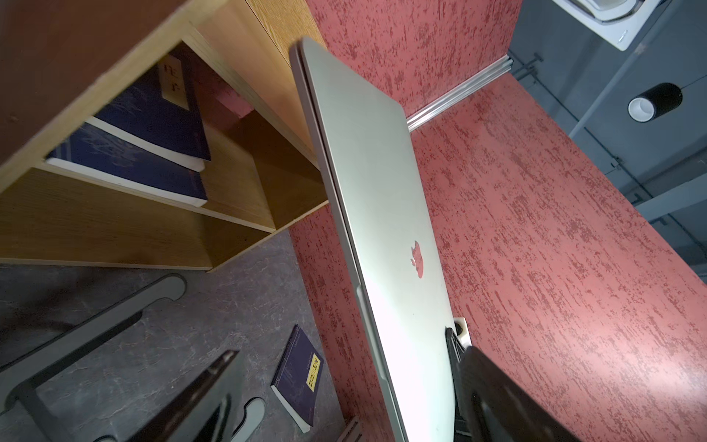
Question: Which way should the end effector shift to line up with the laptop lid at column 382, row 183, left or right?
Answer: Right

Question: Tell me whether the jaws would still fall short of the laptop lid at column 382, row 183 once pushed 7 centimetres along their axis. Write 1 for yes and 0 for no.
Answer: 1

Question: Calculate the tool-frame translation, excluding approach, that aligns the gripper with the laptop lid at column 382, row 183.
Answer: Right by 2.4 centimetres; up by 2.5 centimetres

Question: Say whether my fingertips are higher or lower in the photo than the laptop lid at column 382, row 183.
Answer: Lower

